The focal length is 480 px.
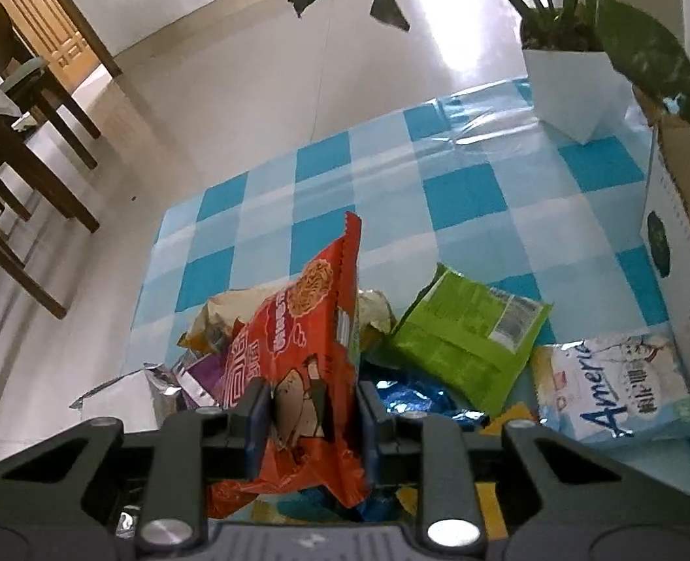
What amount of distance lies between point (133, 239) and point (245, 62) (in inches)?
35.20

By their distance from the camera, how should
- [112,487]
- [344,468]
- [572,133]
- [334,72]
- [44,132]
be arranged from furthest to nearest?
[44,132] > [334,72] > [572,133] > [344,468] > [112,487]

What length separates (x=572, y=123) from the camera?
326 millimetres

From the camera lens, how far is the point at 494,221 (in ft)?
1.03

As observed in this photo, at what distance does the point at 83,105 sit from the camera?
2.34m

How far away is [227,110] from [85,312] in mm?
754

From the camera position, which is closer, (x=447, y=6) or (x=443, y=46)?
(x=443, y=46)

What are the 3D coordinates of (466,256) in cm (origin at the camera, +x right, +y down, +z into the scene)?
(7.8, -1.5, 30.5)

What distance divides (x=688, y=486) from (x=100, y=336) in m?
1.00

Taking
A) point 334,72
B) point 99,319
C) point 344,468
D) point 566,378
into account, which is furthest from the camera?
point 334,72

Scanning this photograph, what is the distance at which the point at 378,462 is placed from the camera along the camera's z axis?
9.7cm

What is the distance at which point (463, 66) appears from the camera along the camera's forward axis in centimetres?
108.7

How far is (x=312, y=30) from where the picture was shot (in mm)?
1607

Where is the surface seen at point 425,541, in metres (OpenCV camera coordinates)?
(0.011, 0.034, 0.056)

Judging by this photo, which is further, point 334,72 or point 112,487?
point 334,72

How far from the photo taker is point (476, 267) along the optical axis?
296 millimetres

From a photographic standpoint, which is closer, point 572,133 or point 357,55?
point 572,133

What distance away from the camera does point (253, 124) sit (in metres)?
1.25

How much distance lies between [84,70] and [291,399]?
11.535 feet

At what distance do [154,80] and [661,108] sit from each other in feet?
7.39

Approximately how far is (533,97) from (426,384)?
0.24m

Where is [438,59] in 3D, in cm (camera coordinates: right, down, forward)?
(24.8, -56.8, 115.1)

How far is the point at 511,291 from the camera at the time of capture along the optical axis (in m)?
0.28
